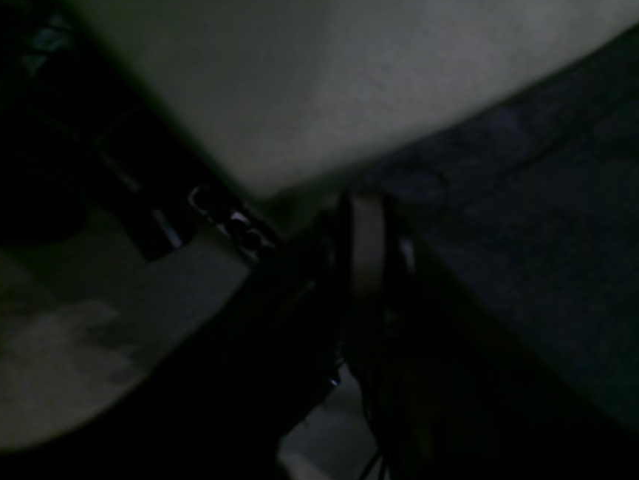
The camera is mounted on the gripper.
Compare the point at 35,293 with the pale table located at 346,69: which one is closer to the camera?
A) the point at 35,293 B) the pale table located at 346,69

B) the pale table located at 346,69

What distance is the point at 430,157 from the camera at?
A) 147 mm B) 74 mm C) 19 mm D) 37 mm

A) 147 mm

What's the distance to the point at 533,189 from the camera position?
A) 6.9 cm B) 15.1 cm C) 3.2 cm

B) 15.1 cm

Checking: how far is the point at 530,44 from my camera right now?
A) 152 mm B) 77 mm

A) 152 mm

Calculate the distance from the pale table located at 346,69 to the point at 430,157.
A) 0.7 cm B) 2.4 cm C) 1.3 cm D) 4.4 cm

D) 4.4 cm

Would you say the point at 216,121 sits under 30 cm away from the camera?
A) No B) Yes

B) Yes

